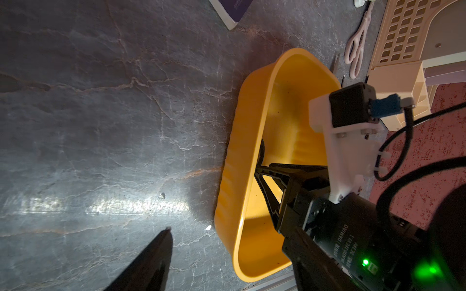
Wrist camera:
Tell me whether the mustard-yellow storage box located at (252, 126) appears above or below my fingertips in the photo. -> In the photo, the mustard-yellow storage box located at (252, 126) is above the fingertips.
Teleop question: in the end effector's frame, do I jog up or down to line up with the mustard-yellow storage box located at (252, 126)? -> For pointing at the mustard-yellow storage box located at (252, 126), the required vertical shift in the tool frame is up.
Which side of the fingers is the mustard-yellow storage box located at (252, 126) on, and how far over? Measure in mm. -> The arm's lateral step to align the jaws with the mustard-yellow storage box located at (252, 126) is 21 millimeters to the right.
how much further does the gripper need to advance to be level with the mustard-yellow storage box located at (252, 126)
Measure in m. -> The approach-axis offset between the TCP and the mustard-yellow storage box located at (252, 126) is 0.090 meters.
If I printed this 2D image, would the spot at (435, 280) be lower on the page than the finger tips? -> Yes.
